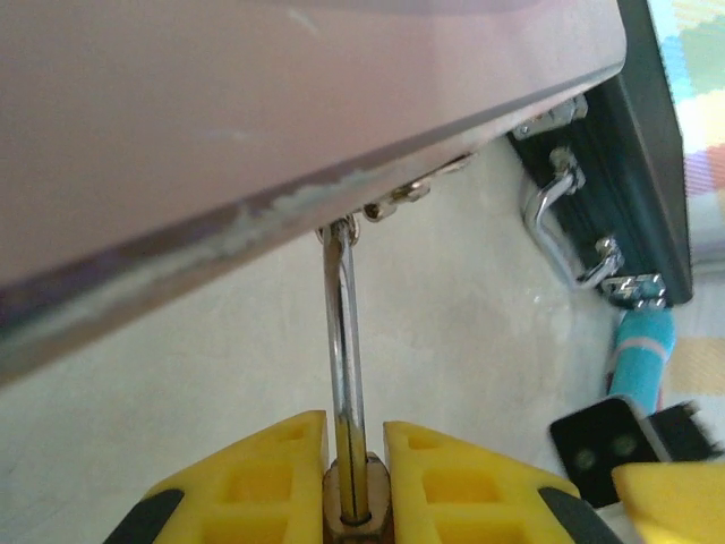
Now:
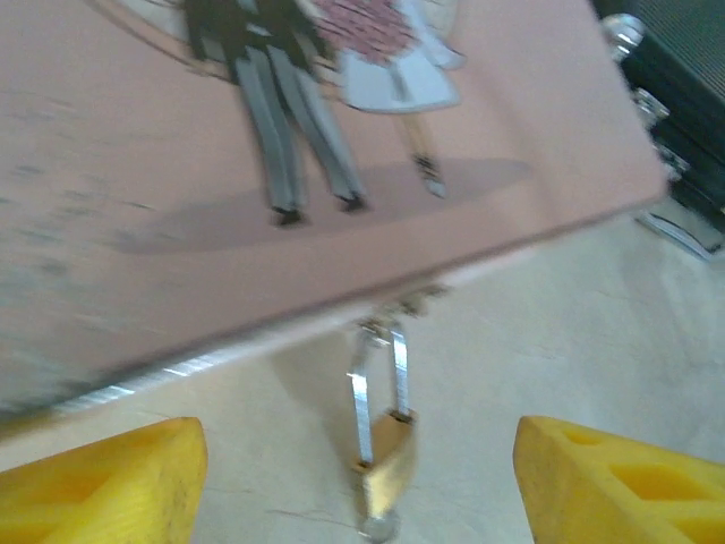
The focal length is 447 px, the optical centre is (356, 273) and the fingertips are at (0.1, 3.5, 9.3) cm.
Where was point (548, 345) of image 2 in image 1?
[419, 331]
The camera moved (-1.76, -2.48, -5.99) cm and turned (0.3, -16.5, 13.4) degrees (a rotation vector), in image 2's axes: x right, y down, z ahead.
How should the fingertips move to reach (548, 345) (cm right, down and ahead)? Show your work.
Match in image 1: (419, 331)
Lens distortion: small
Corrected for the turn = (419, 331) rotated by (-0.3, 16.5, -13.4) degrees = (573, 305)
Shift in y = 305 - 345 = -40 px
Pixels from centre = 305 - 273 = 32 px
Depth = (focal length * move down - pixels from centre * move ahead) / shift = (447 * (-2.48) - 32 * (-5.99)) / (-40) = (-1108.56 - (-191.68)) / (-40) = -916.88 / (-40) = 22.9 cm
Right of the camera ≈ 10.0 cm
Down from the camera ≈ 3.7 cm
From the fingertips = (right, down, depth) - fingertips = (10.0, 3.7, 22.9) - (0.1, 3.5, 9.3) = (9.9, 0.2, 13.6) cm
Between the fingers? no
